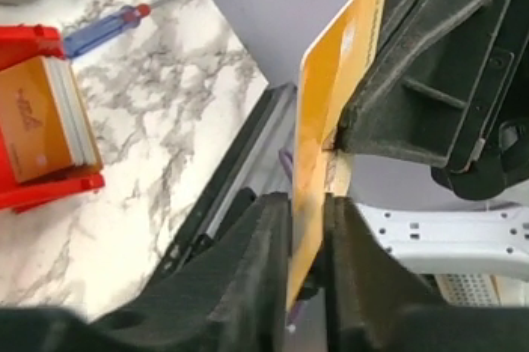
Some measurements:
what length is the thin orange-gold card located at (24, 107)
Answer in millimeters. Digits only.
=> 84
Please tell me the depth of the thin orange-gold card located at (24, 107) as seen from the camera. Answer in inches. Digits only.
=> 17.4
